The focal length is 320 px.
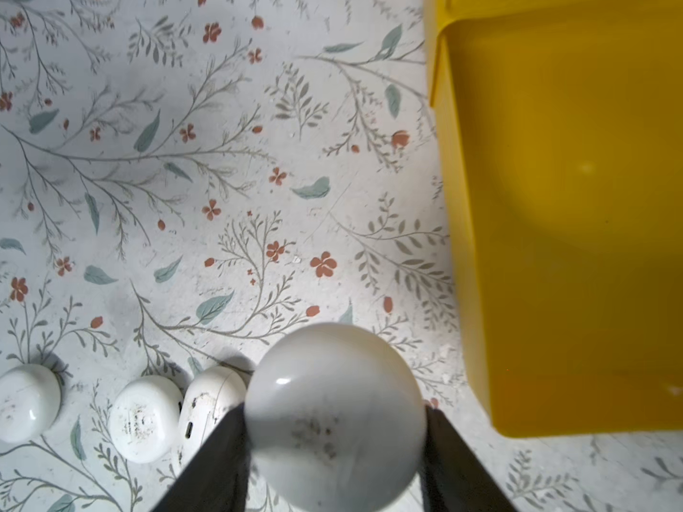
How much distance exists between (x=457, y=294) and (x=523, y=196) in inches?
2.56

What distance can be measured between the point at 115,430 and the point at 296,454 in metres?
0.188

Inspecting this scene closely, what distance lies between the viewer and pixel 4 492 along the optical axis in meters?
0.237

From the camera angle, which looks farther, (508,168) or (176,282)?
(176,282)

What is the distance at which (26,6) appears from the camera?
277 mm

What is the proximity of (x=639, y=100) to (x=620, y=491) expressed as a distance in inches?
7.71

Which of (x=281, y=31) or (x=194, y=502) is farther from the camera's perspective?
(x=281, y=31)

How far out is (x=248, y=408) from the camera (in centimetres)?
8.6

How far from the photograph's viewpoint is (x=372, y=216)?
0.679 feet

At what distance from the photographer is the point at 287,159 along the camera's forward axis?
22.1cm

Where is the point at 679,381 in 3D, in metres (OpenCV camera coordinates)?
(0.170, 0.059, 0.167)

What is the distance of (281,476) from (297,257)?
5.56 inches

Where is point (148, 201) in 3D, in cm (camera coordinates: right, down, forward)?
(-14.4, -3.8, 23.7)

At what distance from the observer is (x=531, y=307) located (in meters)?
0.184

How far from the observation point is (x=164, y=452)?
0.201 metres

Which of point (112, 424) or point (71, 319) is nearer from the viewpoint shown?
point (112, 424)

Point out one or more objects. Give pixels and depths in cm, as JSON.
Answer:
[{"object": "bottom drawer", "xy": [628, 200], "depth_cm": 17.8}]

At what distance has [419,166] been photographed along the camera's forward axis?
0.670ft
